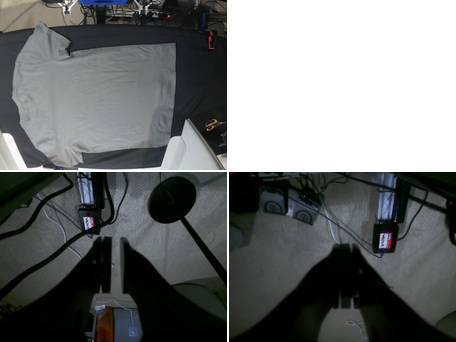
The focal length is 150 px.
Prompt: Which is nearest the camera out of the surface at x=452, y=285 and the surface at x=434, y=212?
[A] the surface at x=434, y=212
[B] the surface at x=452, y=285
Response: [A]

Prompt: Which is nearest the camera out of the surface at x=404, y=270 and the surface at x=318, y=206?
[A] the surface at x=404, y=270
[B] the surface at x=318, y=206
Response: [B]

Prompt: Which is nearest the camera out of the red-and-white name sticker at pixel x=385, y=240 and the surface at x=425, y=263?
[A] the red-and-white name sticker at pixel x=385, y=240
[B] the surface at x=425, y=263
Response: [A]

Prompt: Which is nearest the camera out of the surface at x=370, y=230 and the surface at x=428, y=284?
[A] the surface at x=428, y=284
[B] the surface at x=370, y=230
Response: [B]

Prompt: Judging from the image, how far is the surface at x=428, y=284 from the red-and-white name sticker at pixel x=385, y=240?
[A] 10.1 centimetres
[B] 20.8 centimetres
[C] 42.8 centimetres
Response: [C]

